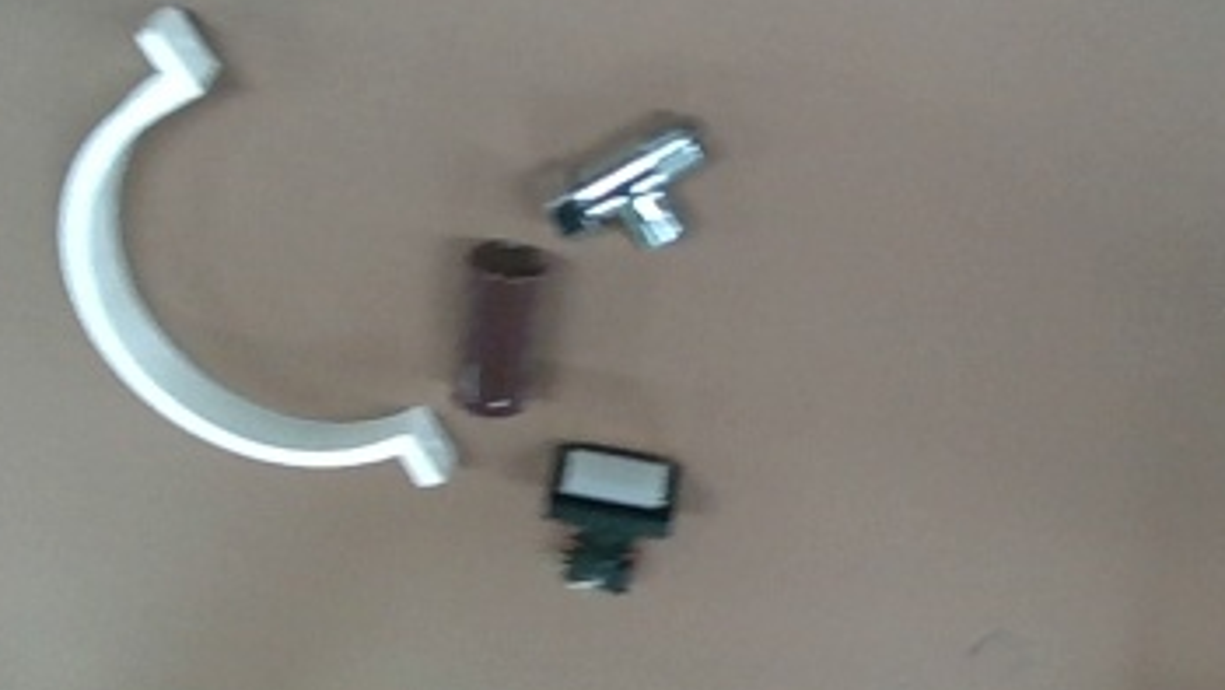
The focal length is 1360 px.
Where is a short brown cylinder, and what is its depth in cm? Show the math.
Pixel: (495, 327)
Opposite edges: (492, 416), (509, 242)
Apparent span = √((509 - 492)² + (416 - 242)²) = 175 px
Physical span ≈ 6.6 cm
Distance = focal length · physical span / apparent span = 1360 · 6.6 / 175 = 51.3 cm
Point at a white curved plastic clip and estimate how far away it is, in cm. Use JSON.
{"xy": [99, 278], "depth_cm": 50.2}
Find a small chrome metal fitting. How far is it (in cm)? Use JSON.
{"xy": [631, 187], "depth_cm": 47.9}
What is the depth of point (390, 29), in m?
0.474
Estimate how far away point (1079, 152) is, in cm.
49.1
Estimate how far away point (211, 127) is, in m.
0.491
